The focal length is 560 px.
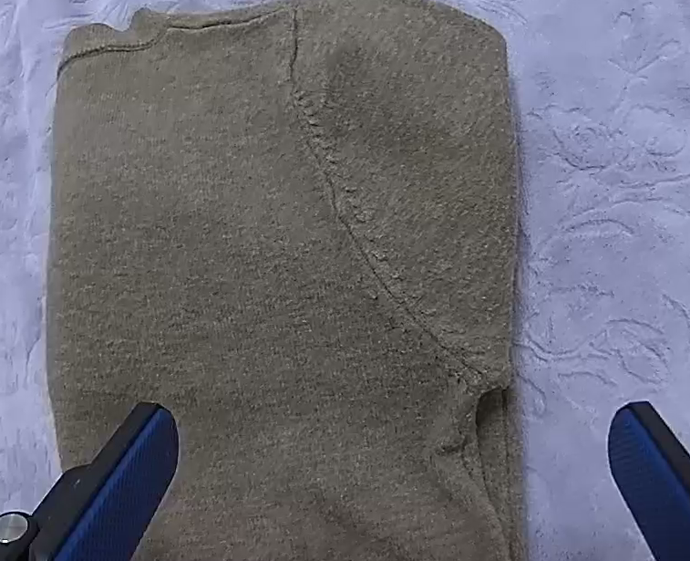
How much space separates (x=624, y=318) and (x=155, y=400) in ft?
0.651

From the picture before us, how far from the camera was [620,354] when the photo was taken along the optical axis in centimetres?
21.5

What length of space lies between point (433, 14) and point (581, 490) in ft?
0.699

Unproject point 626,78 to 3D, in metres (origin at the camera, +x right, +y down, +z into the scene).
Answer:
(0.136, -0.097, 0.234)

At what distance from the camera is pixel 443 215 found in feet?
0.664

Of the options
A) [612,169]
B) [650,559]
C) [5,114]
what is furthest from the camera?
[5,114]

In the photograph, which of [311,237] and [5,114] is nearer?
[311,237]

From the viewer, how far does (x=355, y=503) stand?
0.199 metres

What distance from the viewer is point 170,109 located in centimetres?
24.1

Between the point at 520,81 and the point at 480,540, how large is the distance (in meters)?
0.203

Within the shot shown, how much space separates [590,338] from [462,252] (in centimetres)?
7.3

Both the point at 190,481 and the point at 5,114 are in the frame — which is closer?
the point at 190,481

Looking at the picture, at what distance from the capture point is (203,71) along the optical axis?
0.243 metres

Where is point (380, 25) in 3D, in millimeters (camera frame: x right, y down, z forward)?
(14, -109, 221)

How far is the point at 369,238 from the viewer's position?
207mm

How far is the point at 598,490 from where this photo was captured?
204 millimetres

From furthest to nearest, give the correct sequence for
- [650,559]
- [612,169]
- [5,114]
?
1. [5,114]
2. [612,169]
3. [650,559]

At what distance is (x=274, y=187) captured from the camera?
8.68 inches

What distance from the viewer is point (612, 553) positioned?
195mm

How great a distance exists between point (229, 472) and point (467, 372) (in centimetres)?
10.1

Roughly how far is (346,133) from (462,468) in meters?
0.136

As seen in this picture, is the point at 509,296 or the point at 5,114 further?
the point at 5,114

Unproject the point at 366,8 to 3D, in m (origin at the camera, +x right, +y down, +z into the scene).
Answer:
(0.008, -0.120, 0.227)
